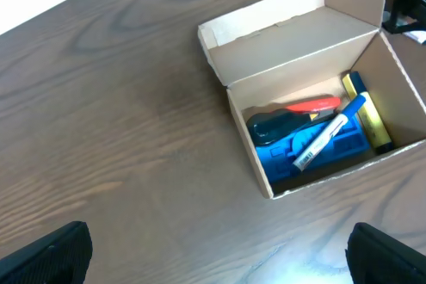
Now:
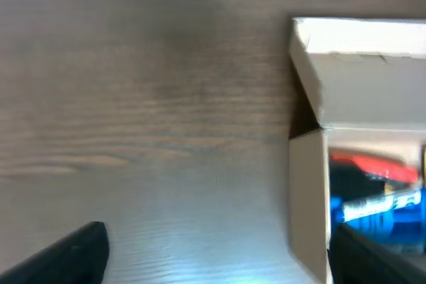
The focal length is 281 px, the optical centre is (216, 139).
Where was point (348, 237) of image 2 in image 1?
on the gripper
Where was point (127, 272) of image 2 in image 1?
[147, 265]
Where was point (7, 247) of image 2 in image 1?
hidden
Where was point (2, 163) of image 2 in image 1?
[36, 214]
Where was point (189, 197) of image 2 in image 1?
[175, 191]
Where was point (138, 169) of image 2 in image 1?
[131, 183]
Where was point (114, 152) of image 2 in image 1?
[111, 178]
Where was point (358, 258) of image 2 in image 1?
on the gripper
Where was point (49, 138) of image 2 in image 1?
[63, 184]
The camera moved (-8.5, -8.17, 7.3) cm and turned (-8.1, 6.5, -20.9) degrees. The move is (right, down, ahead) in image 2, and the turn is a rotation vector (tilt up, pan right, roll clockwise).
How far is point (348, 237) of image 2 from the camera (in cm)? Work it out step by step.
Match in image 1: it moves with the camera, so can't triangulate
Estimated depth: about 8.2 cm
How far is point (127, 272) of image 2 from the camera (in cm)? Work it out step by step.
Match in image 1: (147, 265)
Lens distortion: small
Corrected for the turn = (147, 265) rotated by (8.1, -6.5, 20.9) degrees = (83, 187)
Shift in y = 187 - 272 = -85 px
Pixels from centre = 187 - 139 = 48 px
Depth = (focal length * move down - pixels from centre * move ahead) / shift = (281 * (-8.17) - 48 * 7.3) / (-85) = (-2295.77 - 350.4) / (-85) = -2646.17 / (-85) = 31.1 cm
